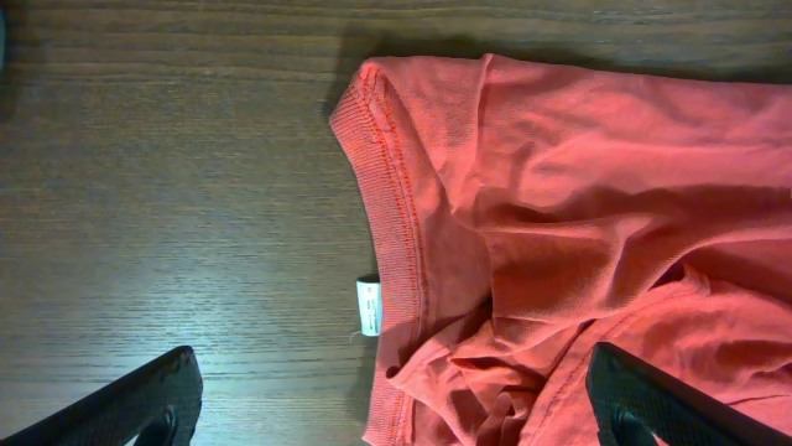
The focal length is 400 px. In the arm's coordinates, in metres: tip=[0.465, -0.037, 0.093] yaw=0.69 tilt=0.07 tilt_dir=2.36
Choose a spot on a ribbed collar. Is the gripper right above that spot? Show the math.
Ribbed collar: pixel (390, 212)
Spot straight below the gripper: (397, 217)
Offset right in the image ≈ -0.004 m
Offset up in the image ≈ 0.002 m
Image right, in the arm's axes = (cos(yaw), sin(yaw)) = (cos(0.69), sin(0.69)) = (0.771, 0.637)
Image up, in the arm's axes = (-sin(yaw), cos(yaw)) = (-0.637, 0.771)
Move = offset right · image right + offset up · image up = -0.004 · (0.771, 0.637) + 0.002 · (-0.637, 0.771) = (-0.004, -0.001) m
Goal = tip + move = (0.465, -0.037) + (-0.004, -0.001) = (0.461, -0.038) m
Length of the move = √((-0.004)² + (-0.001)²) = 0.004 m
Lined up (within 0.02 m)? 0.004 < 0.02, so yes
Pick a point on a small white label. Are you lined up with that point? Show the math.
Small white label: pixel (369, 304)
Spot straight below the gripper: (397, 217)
Offset right in the image ≈ -0.014 m
Offset up in the image ≈ -0.049 m
Image right, in the arm's axes = (cos(yaw), sin(yaw)) = (cos(0.69), sin(0.69)) = (0.771, 0.637)
Image up, in the arm's axes = (-sin(yaw), cos(yaw)) = (-0.637, 0.771)
Move = offset right · image right + offset up · image up = -0.014 · (0.771, 0.637) + (-0.049) · (-0.637, 0.771) = (0.020, -0.047) m
Goal = tip + move = (0.465, -0.037) + (0.020, -0.047) = (0.485, -0.084) m
Length of the move = √(0.020² + (-0.047)²) = 0.051 m
Lined up (within 0.02 m)? 0.051 ≥ 0.02, so no
